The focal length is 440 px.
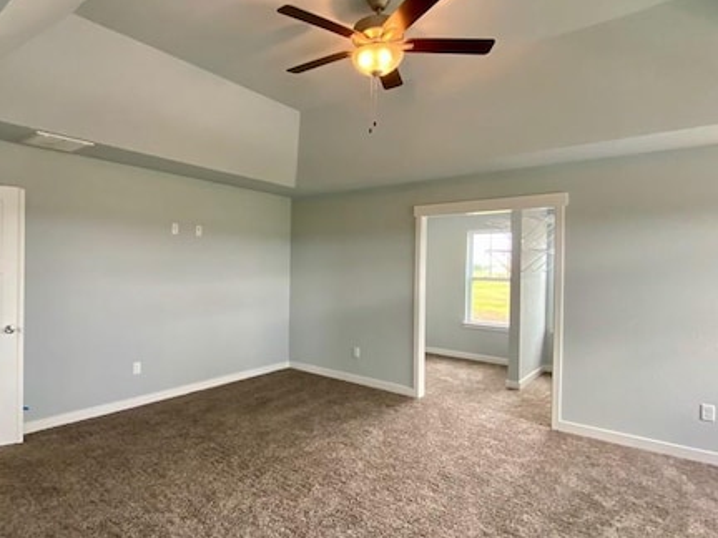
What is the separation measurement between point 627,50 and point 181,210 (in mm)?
4056

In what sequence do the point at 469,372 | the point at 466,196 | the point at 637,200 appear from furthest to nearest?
the point at 469,372 > the point at 466,196 > the point at 637,200

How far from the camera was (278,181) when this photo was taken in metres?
5.02

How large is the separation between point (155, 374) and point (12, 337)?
1.51 metres

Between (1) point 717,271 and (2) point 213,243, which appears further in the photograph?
(2) point 213,243

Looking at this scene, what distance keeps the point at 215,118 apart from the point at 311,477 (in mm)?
3204

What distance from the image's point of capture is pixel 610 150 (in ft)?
13.0

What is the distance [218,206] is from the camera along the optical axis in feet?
16.7

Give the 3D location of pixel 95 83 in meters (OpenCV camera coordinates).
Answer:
(-1.99, -1.40, 3.08)

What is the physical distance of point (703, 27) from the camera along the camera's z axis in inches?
120

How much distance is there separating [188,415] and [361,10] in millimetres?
3677

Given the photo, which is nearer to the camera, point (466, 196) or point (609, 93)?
point (609, 93)

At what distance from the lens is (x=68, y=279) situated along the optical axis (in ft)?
12.1

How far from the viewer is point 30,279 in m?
3.42

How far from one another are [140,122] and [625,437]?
4.87 meters

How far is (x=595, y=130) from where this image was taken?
3646 millimetres

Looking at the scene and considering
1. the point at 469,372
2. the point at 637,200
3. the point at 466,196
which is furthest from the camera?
the point at 469,372

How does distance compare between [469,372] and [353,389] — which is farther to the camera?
[469,372]

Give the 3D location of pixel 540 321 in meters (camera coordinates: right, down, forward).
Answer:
(2.48, 0.74, 6.73)

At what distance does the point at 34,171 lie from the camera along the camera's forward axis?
342 cm

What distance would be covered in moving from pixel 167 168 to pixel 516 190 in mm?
3455

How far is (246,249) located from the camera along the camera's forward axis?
550 cm

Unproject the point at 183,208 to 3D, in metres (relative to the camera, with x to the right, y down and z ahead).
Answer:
(-1.97, -0.67, 4.68)
